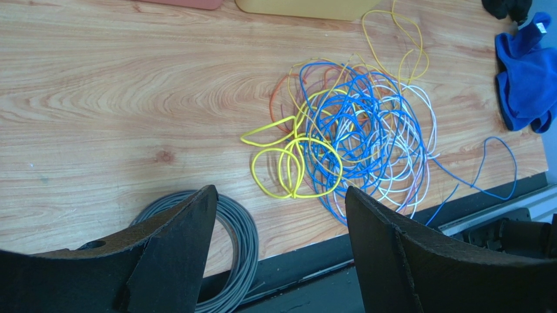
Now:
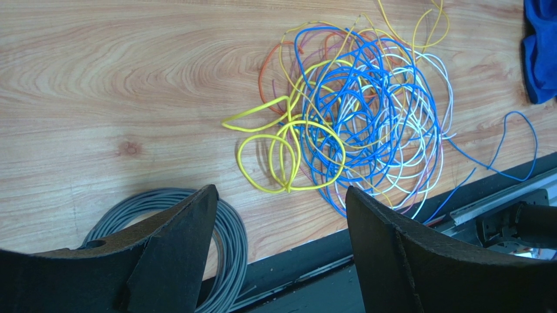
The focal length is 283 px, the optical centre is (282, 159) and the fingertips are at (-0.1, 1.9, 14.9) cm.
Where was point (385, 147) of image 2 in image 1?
[376, 163]
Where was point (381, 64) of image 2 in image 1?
[372, 93]
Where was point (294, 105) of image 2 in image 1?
[299, 125]
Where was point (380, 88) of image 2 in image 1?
[371, 113]
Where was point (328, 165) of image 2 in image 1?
[327, 176]
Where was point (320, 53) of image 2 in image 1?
[321, 84]
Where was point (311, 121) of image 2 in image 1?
[313, 138]
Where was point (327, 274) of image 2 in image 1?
[328, 274]
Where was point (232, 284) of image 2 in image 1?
[245, 277]
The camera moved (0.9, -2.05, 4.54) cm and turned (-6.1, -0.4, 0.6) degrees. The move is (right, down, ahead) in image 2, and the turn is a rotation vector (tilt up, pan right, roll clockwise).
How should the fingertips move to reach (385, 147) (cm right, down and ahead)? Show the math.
Same point in image 1: (376, 163)
Lens distortion: small
Without the rotation = (376, 163) rotated by (6.1, 0.4, -0.6) degrees = (378, 132)
Parallax in y = 132 - 147 = -15 px
Pixels from centre = 132 - 159 = -27 px
Depth = (focal length · move down - pixels from centre · move ahead) / parallax = (283 · (-2.05) - (-27) · 4.54) / (-15) = (-580.15 - (-122.58)) / (-15) = -457.57 / (-15) = 30.5 cm
Right of the camera = (x - centre x) · depth / focal length = (385 - 282) · 30.5 / 283 = 11.1 cm
Down from the camera = (y - centre y) · depth / focal length = (147 - 159) · 30.5 / 283 = -1.3 cm
From the fingertips = (right, down, depth) - fingertips = (11.1, -1.3, 30.5) - (-0.1, 1.9, 14.9) = (11.2, -3.2, 15.6) cm
Between the fingers? no
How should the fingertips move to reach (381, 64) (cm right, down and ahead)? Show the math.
Same point in image 1: (372, 93)
Lens distortion: small
Without the rotation = (372, 93) rotated by (6.1, 0.4, -0.6) degrees = (376, 59)
Parallax in x = 376 - 381 = -5 px, too small to triangulate
Depth by eye ≈ 29.5 cm
Right of the camera = (x - centre x) · depth / focal length = (381 - 282) · 29.5 / 283 = 10.3 cm
Down from the camera = (y - centre y) · depth / focal length = (64 - 159) · 29.5 / 283 = -9.9 cm
From the fingertips = (right, down, depth) - fingertips = (10.3, -9.9, 29.5) - (-0.1, 1.9, 14.9) = (10.4, -11.8, 14.6) cm
Between the fingers? no
